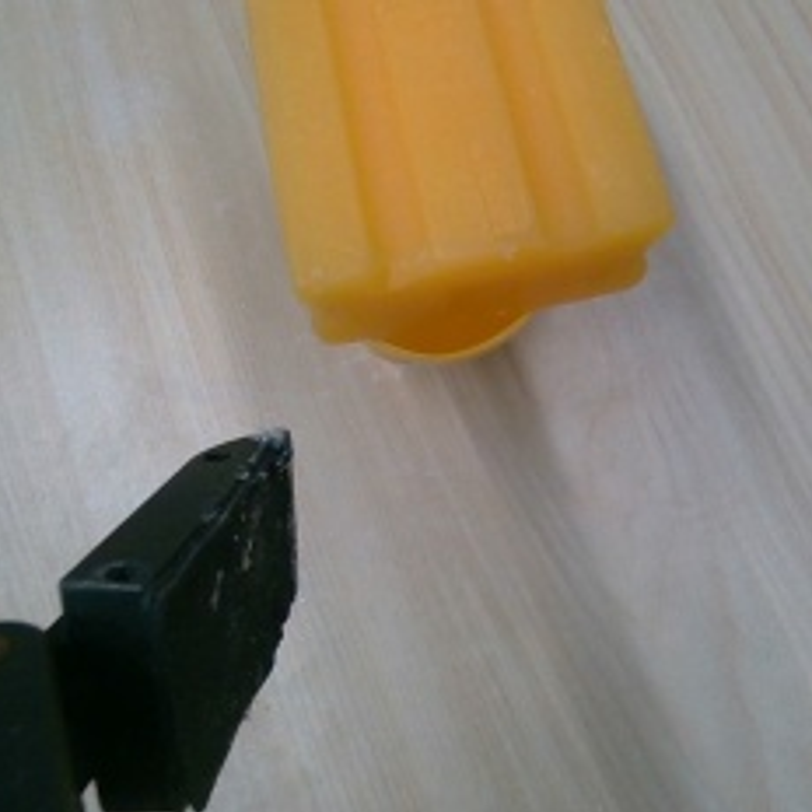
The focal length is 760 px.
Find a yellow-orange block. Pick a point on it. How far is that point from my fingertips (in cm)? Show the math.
Where the fingertips would meet: pixel (552, 463), depth ≈ 11.2 cm
Yellow-orange block: pixel (474, 211), depth ≈ 13.8 cm
Ahead = object depth - fingertip depth = 13.8 - 11.2 = 2.6 cm
Right of the fingertips ≈ -1.2 cm
Down from the fingertips ≈ -4.4 cm
Total distance = √(ahead² + right² + down²) = √(2.6² + (-1.2)² + (-4.4)²) = 5.2 cm
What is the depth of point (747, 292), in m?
0.231
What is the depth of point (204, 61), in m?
0.246
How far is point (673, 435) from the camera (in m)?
0.219
